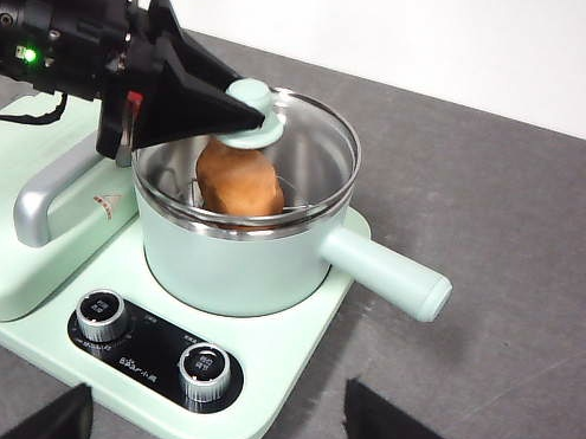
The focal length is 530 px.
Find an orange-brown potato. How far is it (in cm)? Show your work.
Pixel: (237, 179)
Edges: (197, 177), (276, 177)
Size in the image = 276 - 197 = 79 px
True size ≈ 5.6 cm
Distance from the camera = focal length · true size / size in the image = 530 · 5.6 / 79 = 37.6 cm
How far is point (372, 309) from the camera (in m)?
0.462
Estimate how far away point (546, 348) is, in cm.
43.7
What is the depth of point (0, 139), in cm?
47.4
